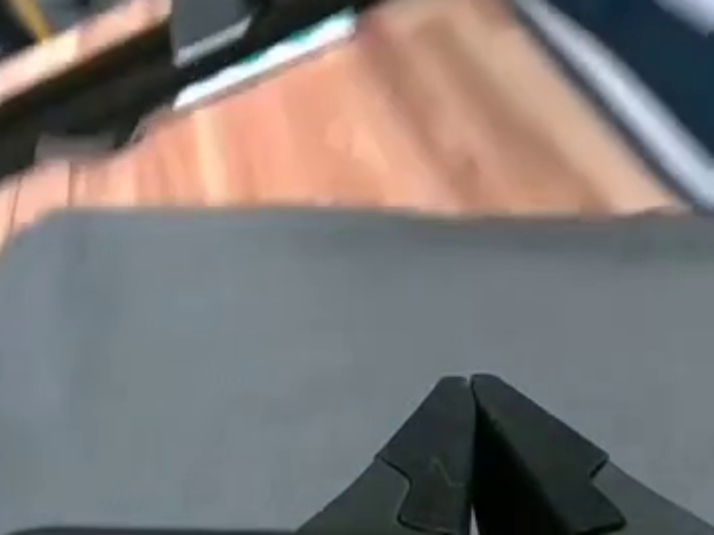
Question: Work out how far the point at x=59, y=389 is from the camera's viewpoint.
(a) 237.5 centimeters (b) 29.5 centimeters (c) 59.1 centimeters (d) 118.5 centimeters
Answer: (b)

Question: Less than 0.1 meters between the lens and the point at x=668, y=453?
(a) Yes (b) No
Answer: (b)

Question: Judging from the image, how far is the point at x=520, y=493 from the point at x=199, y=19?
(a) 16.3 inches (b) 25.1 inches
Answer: (a)

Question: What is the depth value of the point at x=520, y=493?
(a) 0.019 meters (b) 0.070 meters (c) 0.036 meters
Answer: (b)

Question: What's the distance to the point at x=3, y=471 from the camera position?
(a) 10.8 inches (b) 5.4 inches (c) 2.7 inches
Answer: (a)

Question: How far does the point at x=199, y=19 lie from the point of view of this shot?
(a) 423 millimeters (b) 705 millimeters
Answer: (a)

